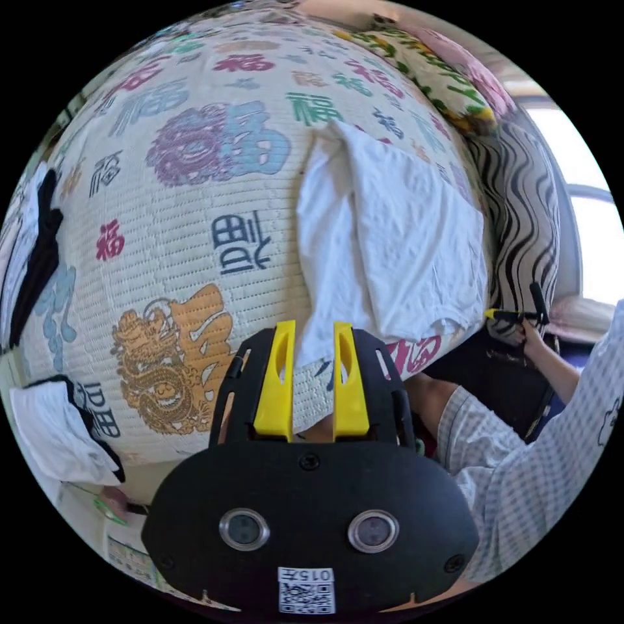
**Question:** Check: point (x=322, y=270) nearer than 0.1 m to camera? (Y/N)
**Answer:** N

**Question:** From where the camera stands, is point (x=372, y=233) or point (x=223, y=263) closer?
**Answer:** point (x=223, y=263)

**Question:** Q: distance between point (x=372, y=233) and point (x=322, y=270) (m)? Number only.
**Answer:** 0.090

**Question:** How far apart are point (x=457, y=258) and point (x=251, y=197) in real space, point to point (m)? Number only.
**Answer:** 0.417

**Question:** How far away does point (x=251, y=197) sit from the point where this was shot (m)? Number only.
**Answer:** 0.163

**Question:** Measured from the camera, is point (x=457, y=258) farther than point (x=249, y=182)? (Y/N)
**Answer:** Y

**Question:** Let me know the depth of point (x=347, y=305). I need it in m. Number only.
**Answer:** 0.221

